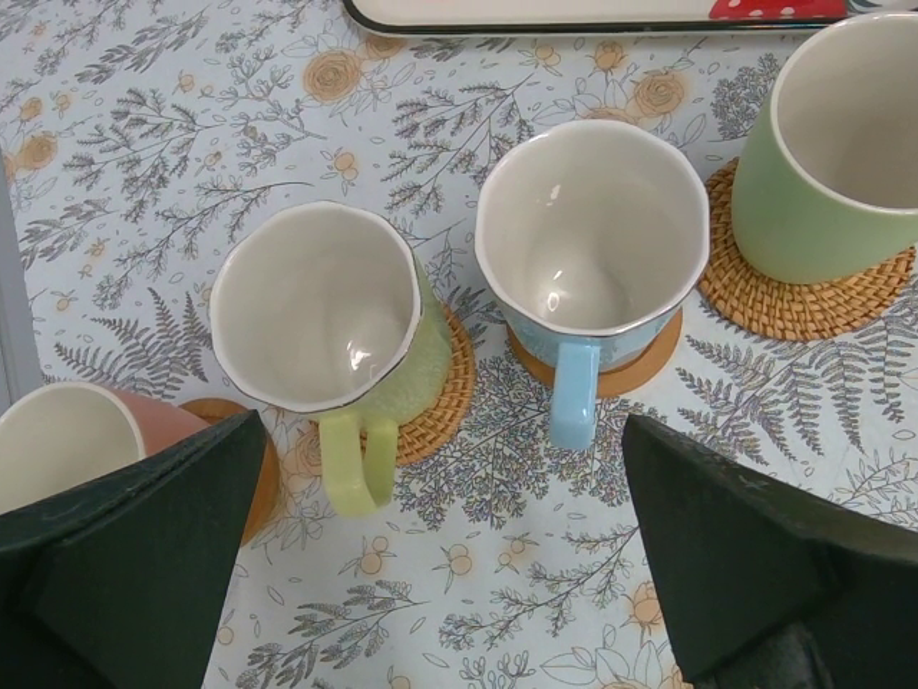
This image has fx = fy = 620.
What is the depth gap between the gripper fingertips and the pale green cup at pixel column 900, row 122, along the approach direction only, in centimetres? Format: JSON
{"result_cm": 15.0}
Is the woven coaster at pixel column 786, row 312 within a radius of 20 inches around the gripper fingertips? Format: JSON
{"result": true}
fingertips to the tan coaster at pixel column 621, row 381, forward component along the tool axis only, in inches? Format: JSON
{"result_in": 4.3}
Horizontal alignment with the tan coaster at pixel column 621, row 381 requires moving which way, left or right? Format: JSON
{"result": "right"}
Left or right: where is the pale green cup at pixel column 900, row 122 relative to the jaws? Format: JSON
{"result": "right"}
